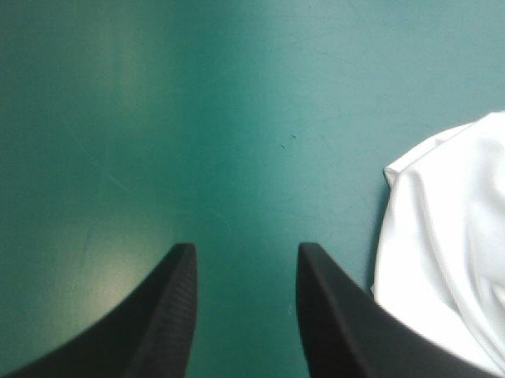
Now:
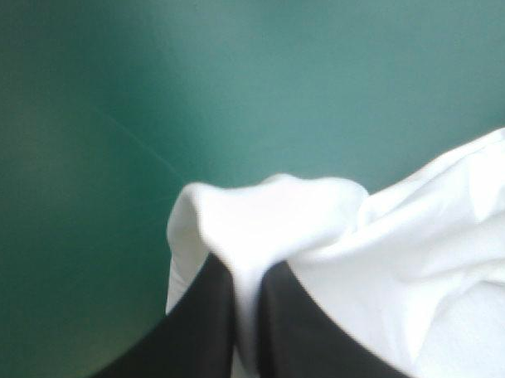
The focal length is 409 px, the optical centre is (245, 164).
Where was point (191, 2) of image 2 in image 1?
out of view
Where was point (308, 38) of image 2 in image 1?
out of view
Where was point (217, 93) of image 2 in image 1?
out of view
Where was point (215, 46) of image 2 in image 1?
out of view
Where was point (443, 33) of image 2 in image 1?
out of view
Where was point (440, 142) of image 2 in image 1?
out of view
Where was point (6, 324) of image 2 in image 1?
[208, 69]
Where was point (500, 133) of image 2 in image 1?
out of view
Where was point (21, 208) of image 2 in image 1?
out of view
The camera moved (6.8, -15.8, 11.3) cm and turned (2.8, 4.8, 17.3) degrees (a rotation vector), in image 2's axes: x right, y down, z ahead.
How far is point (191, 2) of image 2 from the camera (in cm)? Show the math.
In image 1: out of view, so can't triangulate
Depth ≈ 32.5 cm
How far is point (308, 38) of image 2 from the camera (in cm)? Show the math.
In image 1: out of view, so can't triangulate
Depth ≈ 30.6 cm
